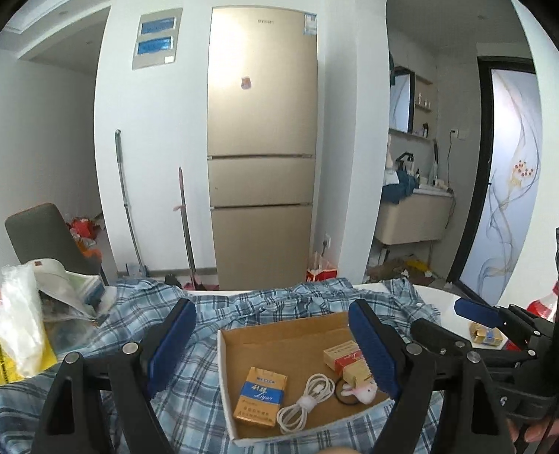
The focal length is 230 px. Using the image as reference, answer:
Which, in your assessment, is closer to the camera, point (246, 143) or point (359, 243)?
point (246, 143)

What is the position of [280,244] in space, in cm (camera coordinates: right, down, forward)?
(0.6, 9.6, 123.8)

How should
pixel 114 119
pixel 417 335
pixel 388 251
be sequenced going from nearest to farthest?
pixel 417 335
pixel 114 119
pixel 388 251

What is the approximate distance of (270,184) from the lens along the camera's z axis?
1.105 m

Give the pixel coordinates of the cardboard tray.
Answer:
[232, 409]

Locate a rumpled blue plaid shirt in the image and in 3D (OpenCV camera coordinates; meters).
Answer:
[197, 409], at (-0.108, 0.242, 0.219)

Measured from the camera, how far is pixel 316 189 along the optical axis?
67.83 inches

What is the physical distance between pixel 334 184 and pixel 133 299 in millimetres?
1363

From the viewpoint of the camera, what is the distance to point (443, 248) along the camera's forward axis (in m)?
1.796

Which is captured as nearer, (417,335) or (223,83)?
(417,335)

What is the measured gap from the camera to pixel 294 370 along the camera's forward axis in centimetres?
29.7

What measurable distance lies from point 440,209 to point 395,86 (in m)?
1.178

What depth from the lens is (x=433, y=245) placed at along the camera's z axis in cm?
192.5

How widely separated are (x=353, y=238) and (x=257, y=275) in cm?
64.9

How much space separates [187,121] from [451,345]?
1.618 m

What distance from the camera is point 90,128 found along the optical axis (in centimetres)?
226.3

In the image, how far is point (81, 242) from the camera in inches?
73.12

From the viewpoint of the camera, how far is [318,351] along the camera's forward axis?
335mm

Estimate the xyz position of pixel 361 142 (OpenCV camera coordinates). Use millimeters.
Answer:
(467, -486, 1193)
